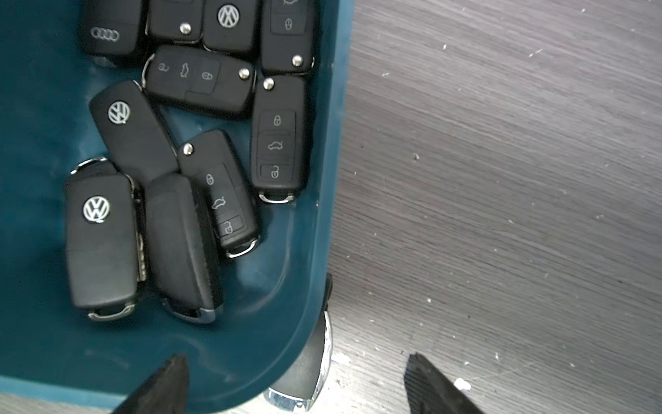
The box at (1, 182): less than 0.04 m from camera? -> no
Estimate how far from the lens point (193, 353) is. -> Depth: 11.0 cm.
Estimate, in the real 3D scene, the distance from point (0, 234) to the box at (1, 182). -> Best guess: 2.2 cm.
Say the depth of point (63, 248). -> I'd estimate 12.9 cm.
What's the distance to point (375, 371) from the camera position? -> Roughly 15.4 cm from the viewpoint.
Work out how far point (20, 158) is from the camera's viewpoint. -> 11.3 cm or so.
